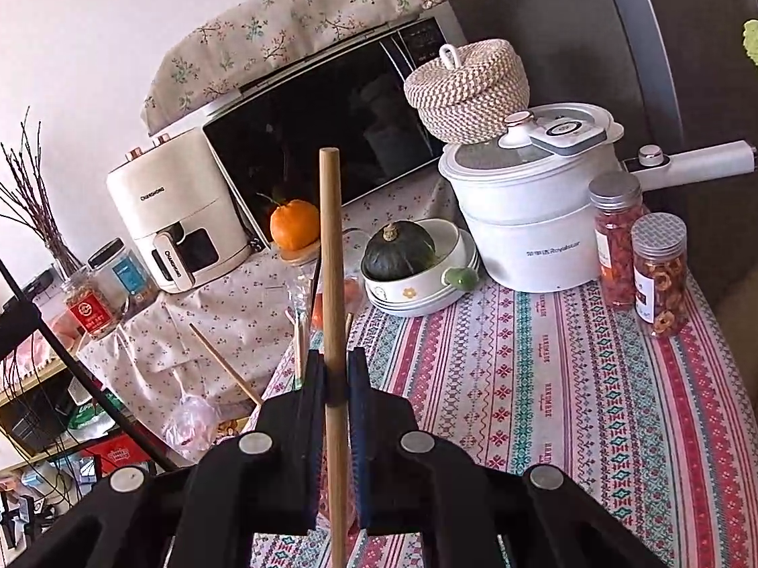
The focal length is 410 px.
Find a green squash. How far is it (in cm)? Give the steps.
Position in the image: (402, 250)
Edge pixels: (363, 257), (433, 242)
Span in pixels = sqrt((433 - 363)^2 + (257 - 242)^2) = 72 px
True span: about 10.0 cm
Distance = focal length * true span / span in pixels = 410 * 10.0 / 72 = 56.9 cm
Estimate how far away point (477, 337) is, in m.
0.480
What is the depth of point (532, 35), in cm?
62.8
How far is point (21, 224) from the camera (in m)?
0.936
